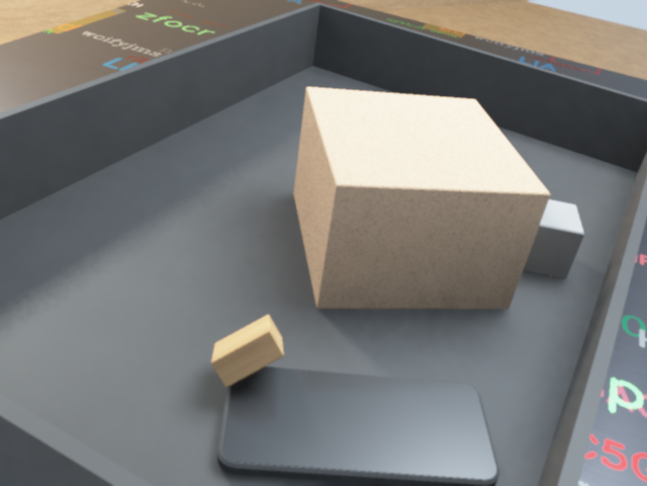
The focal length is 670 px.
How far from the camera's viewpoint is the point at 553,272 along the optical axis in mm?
498

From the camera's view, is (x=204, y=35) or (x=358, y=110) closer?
(x=358, y=110)

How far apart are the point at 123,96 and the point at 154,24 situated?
14.41 inches

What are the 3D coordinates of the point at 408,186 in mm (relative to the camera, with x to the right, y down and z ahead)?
(50, -33, 392)

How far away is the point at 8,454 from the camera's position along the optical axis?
0.867ft

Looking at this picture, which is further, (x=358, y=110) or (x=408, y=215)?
(x=358, y=110)

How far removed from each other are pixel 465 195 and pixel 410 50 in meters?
0.383

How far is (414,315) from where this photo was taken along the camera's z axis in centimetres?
44.3

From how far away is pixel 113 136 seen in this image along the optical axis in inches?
21.36

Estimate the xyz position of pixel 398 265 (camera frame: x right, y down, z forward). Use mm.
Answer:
(48, 14, 424)

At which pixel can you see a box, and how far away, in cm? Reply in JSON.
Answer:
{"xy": [411, 203], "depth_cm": 39.8}

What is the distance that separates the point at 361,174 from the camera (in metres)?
0.397

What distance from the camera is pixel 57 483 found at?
25.5 centimetres

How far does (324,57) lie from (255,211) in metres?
0.337

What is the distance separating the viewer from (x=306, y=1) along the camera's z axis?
3.430 feet

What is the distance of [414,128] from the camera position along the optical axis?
463mm

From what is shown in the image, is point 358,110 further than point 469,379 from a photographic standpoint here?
Yes

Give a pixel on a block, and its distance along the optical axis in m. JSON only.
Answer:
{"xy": [247, 350], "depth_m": 0.349}

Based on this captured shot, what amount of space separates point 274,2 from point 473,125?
0.630 m
